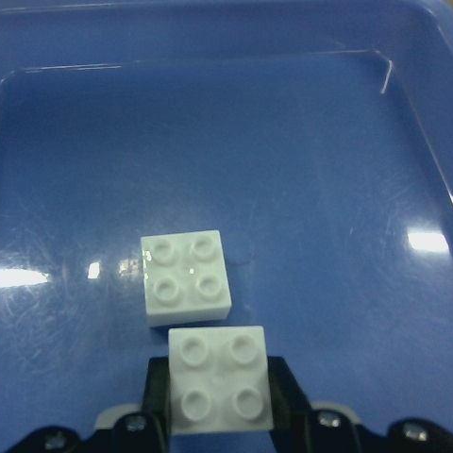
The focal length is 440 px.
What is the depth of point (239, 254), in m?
0.194
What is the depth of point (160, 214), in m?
0.201
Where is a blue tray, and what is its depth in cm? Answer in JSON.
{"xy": [311, 129], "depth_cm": 22.6}
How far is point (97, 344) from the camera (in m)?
0.174
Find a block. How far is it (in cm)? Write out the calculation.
Position in the image: (217, 363)
Endpoints: (217, 327), (222, 431)
Span in pixels = sqrt((222 - 217)^2 + (431 - 327)^2) = 104 px
Actual span: about 3.2 cm
Depth = focal length * actual span / span in pixels = 440 * 3.2 / 104 = 13.5 cm
